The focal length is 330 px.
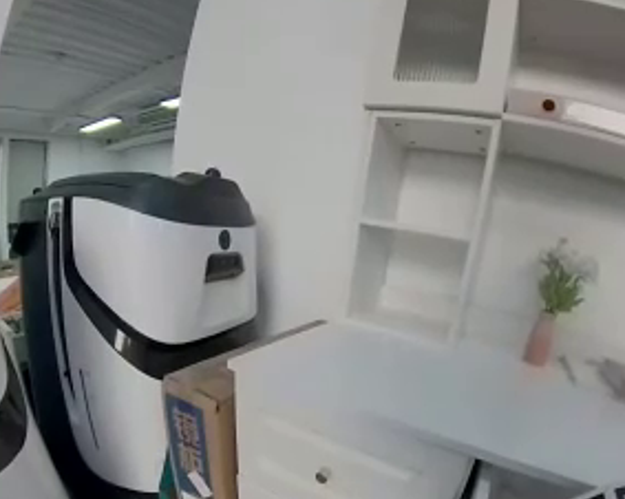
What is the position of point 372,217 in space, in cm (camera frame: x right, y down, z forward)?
(15.0, -8.5, 87.8)

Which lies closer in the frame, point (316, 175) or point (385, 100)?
point (385, 100)

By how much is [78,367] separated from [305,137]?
38.71 inches

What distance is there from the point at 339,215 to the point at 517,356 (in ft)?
2.31

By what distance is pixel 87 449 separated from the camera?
0.81 m

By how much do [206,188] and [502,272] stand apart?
32.75 inches

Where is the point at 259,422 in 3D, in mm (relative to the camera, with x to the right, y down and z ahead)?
(-99, 282, 511)

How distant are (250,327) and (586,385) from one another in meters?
1.00

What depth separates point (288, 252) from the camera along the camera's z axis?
49.13 inches

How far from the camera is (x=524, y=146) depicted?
754 millimetres

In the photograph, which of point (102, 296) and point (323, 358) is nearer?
point (323, 358)

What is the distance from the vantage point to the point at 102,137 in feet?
18.01

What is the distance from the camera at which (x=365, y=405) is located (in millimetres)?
423

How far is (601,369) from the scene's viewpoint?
1.957ft

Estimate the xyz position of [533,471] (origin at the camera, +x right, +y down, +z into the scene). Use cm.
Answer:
(26.1, 25.0, 27.7)

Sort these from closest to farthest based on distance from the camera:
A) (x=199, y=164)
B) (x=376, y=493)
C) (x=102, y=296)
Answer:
(x=376, y=493) < (x=102, y=296) < (x=199, y=164)

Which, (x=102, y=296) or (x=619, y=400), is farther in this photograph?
(x=102, y=296)

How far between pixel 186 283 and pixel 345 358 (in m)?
0.46

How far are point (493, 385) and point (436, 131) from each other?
603 mm

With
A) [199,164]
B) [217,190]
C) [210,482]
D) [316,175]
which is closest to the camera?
[210,482]

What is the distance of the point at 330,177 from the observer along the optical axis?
3.786ft

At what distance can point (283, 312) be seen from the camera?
1262 mm

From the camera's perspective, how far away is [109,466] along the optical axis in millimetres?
780
